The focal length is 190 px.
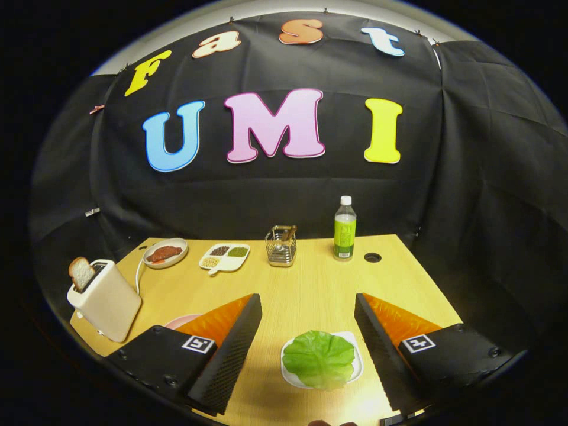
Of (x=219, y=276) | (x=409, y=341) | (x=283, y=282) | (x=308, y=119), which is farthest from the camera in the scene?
(x=308, y=119)

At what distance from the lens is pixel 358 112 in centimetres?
60.2

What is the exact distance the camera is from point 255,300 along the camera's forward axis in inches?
5.08

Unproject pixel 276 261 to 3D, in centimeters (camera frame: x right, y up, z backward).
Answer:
(-2.5, -16.9, -57.3)

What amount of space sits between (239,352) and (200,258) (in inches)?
25.74

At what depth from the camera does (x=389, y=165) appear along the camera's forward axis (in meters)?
0.677

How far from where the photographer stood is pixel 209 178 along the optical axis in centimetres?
73.4

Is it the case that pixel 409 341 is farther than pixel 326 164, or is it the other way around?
pixel 326 164

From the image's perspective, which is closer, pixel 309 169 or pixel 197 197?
pixel 309 169

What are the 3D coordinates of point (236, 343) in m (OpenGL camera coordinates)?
(-0.029, -0.078, -0.079)

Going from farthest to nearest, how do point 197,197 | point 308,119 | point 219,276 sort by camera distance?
point 197,197 → point 308,119 → point 219,276

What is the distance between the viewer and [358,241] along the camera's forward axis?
684 millimetres

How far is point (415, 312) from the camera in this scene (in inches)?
11.89

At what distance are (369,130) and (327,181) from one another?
0.288 meters

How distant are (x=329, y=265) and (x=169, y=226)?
76.0 centimetres

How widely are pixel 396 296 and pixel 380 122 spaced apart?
2.274ft

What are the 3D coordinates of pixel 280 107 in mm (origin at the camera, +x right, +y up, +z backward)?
(-27, 440, -615)

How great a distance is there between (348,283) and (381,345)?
17.24 inches

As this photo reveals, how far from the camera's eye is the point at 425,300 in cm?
32.5

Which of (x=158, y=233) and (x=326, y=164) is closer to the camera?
(x=326, y=164)

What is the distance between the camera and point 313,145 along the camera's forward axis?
2.186 feet

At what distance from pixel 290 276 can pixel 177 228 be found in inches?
24.52

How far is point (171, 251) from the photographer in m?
0.666
